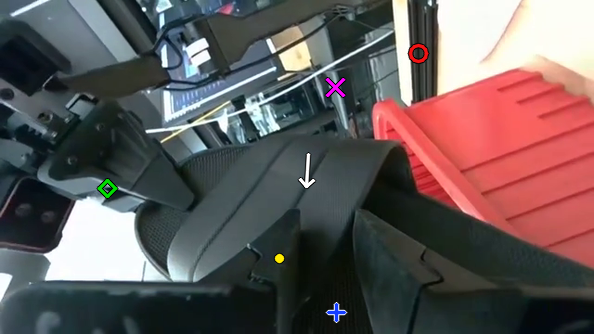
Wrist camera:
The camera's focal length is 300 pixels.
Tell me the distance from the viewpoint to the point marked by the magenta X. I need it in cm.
around 101.2 cm
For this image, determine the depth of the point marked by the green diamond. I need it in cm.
around 20.4 cm
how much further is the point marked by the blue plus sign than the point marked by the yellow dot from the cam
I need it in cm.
around 3.4 cm
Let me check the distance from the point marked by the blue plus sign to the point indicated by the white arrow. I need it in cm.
around 4.8 cm
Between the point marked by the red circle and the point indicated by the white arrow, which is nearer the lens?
the point indicated by the white arrow
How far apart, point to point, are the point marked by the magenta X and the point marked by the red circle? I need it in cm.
around 40.9 cm
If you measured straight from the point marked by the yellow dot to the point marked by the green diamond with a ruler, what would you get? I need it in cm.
around 18.8 cm
